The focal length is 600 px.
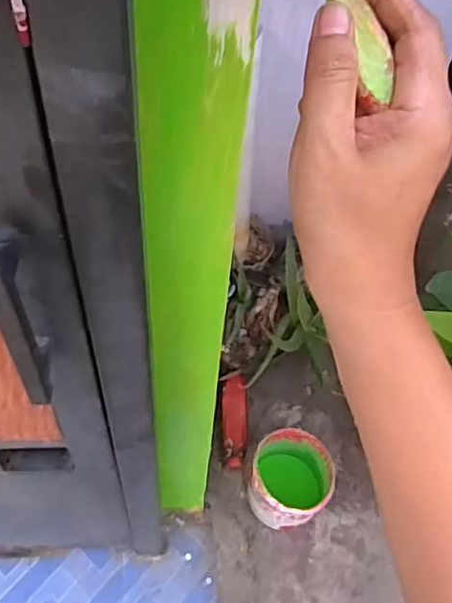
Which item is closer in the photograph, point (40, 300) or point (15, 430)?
point (40, 300)

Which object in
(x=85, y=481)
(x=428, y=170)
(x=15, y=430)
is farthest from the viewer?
(x=85, y=481)

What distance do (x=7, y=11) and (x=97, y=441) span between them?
2.092 ft

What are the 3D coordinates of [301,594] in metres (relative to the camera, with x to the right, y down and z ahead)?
(0.163, 0.629, 1.420)

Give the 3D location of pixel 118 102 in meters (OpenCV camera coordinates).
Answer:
(-0.070, -0.129, 0.375)

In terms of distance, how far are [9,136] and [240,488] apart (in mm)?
1250

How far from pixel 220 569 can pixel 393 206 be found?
50.38 inches

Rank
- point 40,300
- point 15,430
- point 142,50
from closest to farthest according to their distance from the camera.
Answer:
point 142,50
point 40,300
point 15,430

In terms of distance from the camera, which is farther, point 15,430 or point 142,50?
point 15,430

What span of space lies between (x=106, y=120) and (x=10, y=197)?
0.365ft

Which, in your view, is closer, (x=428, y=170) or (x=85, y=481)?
(x=428, y=170)

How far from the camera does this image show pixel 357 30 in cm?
25.3

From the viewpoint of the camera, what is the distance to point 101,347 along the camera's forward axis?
0.636m

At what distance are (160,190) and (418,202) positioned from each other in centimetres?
34.5

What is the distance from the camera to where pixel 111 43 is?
342 millimetres

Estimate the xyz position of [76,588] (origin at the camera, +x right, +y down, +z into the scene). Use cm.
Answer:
(-31.8, 59.5, 136.0)

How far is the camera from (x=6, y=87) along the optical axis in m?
0.361

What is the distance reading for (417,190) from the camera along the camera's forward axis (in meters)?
0.247

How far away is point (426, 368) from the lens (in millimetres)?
270

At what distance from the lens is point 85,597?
4.456 ft

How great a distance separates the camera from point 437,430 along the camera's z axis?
0.894 ft

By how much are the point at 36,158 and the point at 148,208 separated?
17.1 centimetres

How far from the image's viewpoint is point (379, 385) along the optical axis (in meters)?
0.275
